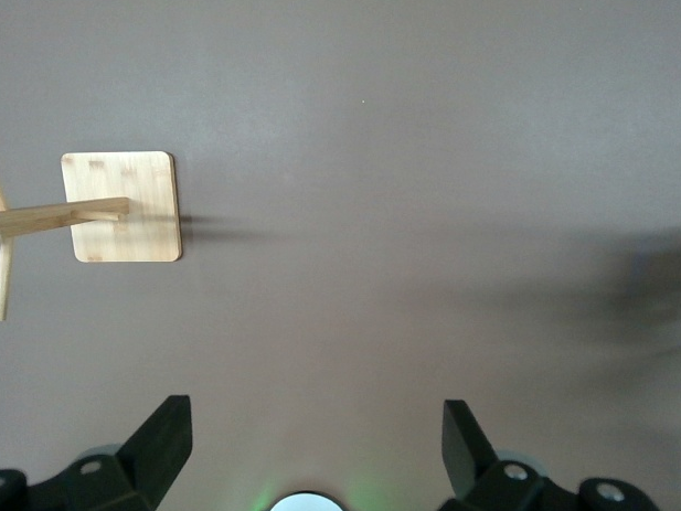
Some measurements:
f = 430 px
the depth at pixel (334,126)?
About 597 millimeters.
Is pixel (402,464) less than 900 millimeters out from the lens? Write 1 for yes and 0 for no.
1
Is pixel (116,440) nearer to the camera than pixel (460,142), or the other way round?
Pixel (460,142).
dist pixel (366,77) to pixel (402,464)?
About 602 millimeters.
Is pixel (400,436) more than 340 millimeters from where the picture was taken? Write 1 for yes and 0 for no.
1
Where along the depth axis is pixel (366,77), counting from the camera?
About 583 millimeters.
